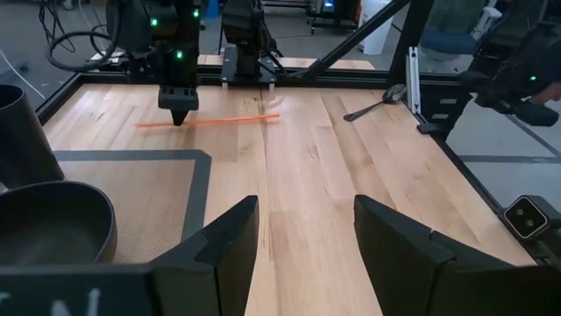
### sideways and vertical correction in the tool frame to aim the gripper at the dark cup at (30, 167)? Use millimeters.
left 329 millimeters, then down 73 millimeters

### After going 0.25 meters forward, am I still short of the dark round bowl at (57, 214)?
no

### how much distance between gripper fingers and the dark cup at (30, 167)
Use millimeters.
409 millimeters

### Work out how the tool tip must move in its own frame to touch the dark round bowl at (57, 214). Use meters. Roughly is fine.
left 0.26 meters, then down 0.11 meters, then forward 0.17 meters

